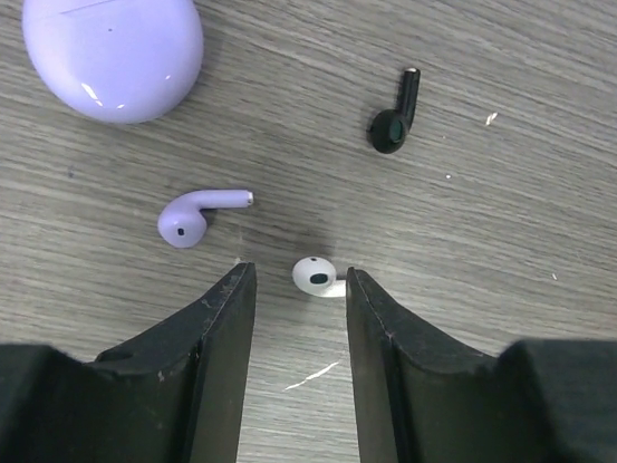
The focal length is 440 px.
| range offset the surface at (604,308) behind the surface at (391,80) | 4.0 cm |
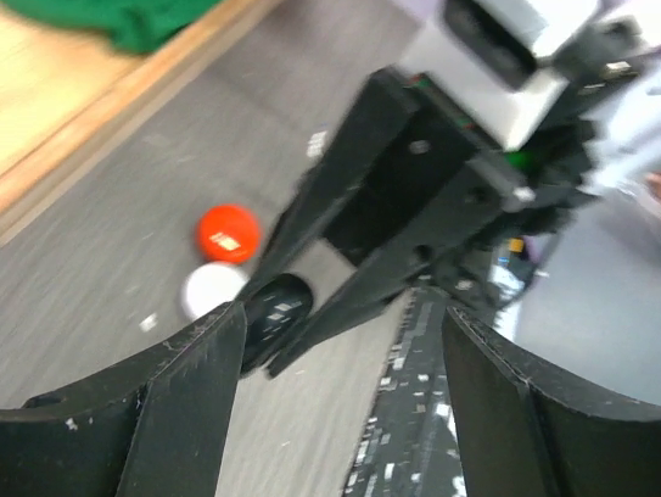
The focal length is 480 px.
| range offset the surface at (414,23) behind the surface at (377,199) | 40.0 cm |
